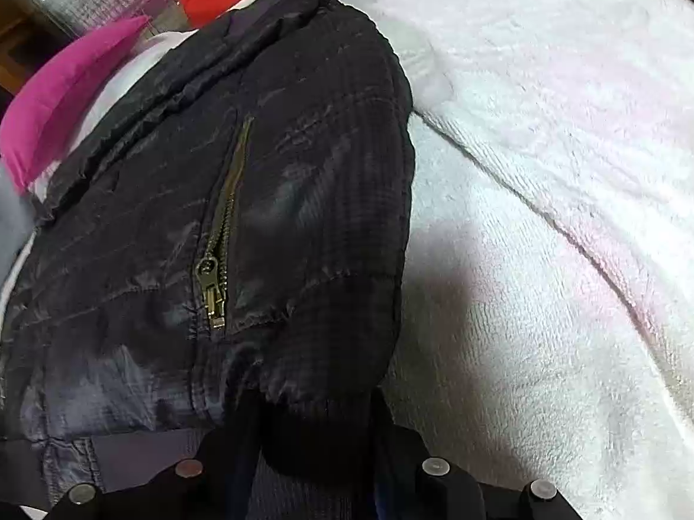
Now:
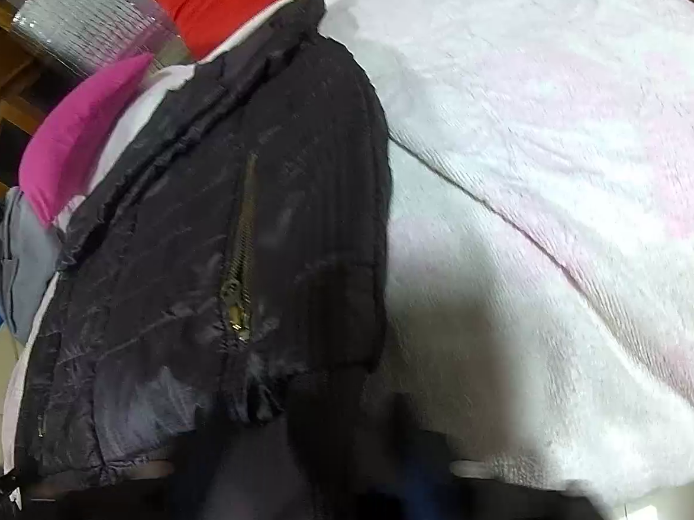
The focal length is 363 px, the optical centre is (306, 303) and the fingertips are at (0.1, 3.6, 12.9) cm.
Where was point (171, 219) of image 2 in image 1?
[154, 180]
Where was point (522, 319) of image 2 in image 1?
[586, 366]
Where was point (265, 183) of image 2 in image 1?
[261, 149]
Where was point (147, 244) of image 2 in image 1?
[125, 205]
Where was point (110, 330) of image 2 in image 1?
[71, 294]
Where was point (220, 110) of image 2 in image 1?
[221, 68]
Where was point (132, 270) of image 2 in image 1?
[103, 232]
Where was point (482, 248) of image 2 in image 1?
[543, 271]
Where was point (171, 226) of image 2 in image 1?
[152, 187]
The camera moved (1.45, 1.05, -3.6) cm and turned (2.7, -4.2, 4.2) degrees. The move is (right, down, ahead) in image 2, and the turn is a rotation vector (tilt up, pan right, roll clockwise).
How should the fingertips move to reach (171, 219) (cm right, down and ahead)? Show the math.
Match in image 1: (154, 180)
Lens distortion: too large to triangulate
Depth ~ 26.2 cm
Right of the camera ~ -10.4 cm
Down from the camera ~ -6.5 cm
From the fingertips = (right, down, depth) - fingertips = (-10.4, -6.5, 26.2) - (0.1, 3.6, 12.9) = (-10.5, -10.1, 13.3) cm
Would closing now pinch that exact spot? no
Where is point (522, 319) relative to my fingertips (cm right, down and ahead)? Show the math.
Match in image 1: (586, 366)
Lens distortion: too large to triangulate
Depth ~ 11.4 cm
Right of the camera ~ 7.8 cm
Down from the camera ~ 0.6 cm
From the fingertips = (right, down, depth) - fingertips = (7.8, 0.6, 11.4) - (0.1, 3.6, 12.9) = (7.7, -3.0, -1.5) cm
Would closing now pinch that exact spot? no
